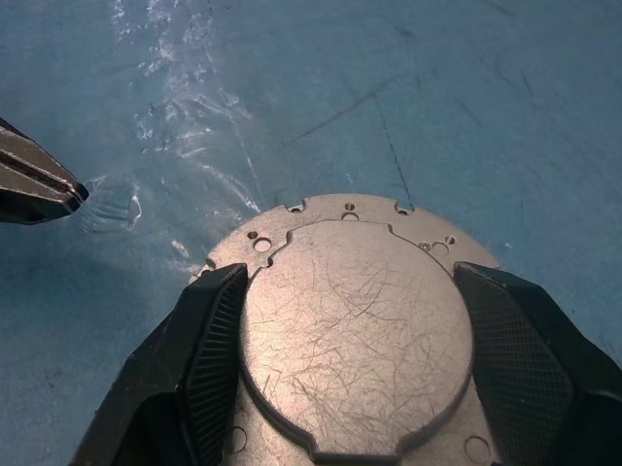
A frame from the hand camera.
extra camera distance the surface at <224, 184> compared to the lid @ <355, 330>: 0.087 metres
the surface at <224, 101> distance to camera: 0.199 metres
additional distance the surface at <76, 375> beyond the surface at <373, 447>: 0.061 metres
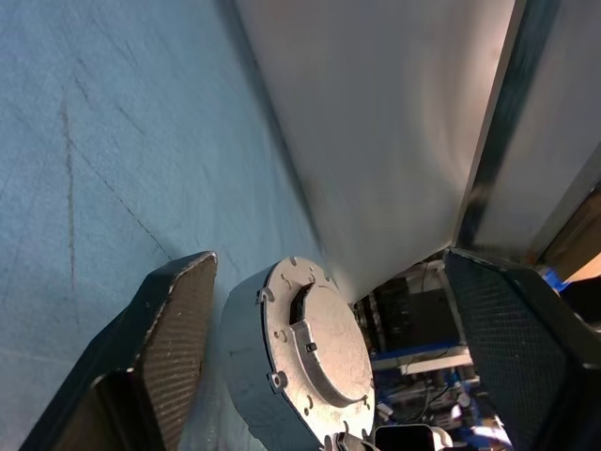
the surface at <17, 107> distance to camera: 0.126 metres
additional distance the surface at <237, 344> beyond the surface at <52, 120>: 0.025 metres
